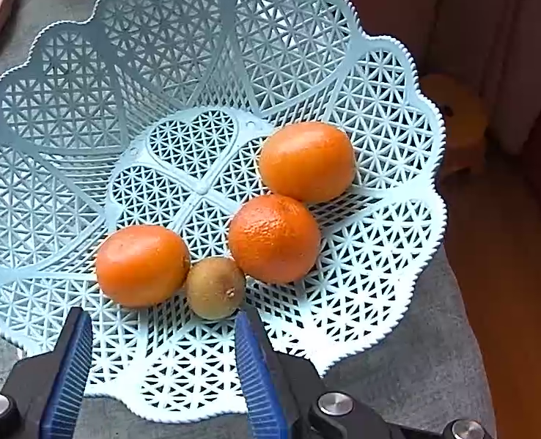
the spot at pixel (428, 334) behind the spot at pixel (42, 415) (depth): 0.124 m
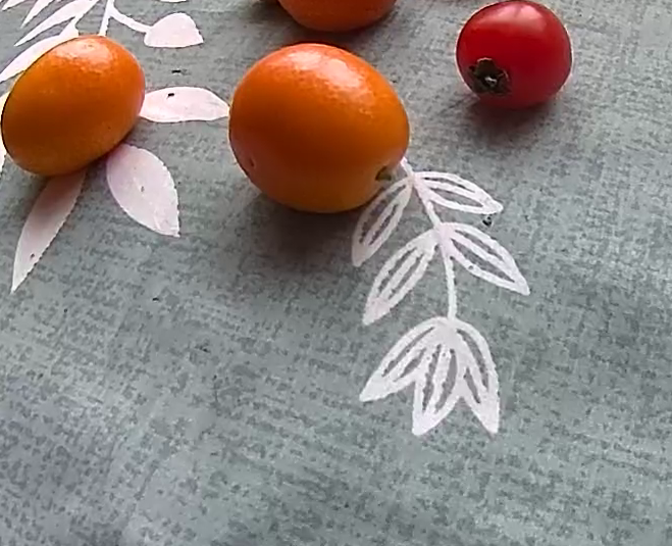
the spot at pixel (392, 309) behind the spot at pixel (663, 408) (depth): 0.023 m
